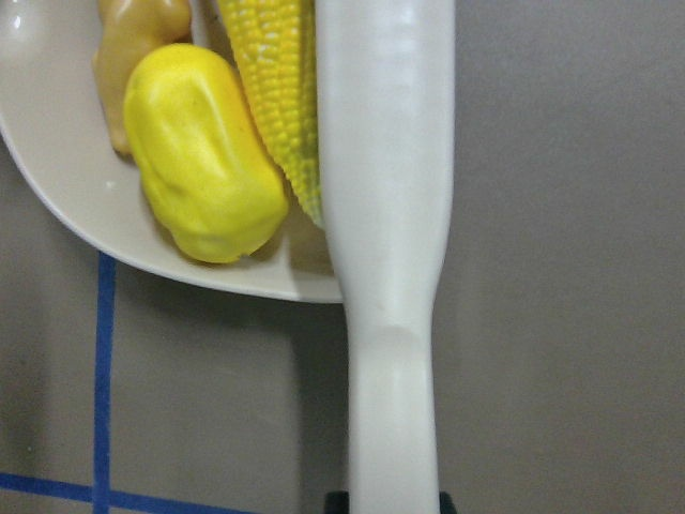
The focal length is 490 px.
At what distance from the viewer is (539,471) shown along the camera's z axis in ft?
0.805

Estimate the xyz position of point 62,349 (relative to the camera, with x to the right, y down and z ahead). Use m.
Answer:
(-0.155, 0.052, 0.273)

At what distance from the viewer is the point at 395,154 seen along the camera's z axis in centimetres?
13.7

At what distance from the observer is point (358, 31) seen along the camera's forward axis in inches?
5.51

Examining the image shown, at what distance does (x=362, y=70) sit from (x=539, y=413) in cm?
19.0

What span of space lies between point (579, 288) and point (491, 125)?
0.289ft

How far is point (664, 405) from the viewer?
235 millimetres

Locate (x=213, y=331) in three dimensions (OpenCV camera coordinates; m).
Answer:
(-0.069, 0.040, 0.261)

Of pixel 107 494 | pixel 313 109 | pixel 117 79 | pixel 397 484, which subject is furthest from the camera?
pixel 107 494

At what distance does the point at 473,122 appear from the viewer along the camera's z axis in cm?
23.5

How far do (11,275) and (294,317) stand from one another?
0.161 m

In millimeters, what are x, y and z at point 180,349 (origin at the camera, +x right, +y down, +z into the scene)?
(-87, 50, 265)

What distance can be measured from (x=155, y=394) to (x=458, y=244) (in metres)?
0.180

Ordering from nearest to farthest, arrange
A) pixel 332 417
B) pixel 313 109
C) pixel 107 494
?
pixel 313 109
pixel 332 417
pixel 107 494

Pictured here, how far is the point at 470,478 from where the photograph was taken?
250 mm

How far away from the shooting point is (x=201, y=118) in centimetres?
19.2

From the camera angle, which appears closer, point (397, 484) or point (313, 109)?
point (397, 484)

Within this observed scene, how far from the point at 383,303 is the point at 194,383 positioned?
0.170 meters

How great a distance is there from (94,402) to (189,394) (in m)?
0.056

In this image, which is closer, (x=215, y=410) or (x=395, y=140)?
(x=395, y=140)

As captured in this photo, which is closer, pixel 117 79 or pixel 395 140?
pixel 395 140

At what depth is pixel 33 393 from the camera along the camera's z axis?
0.914 feet

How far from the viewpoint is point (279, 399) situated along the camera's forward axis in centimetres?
26.0
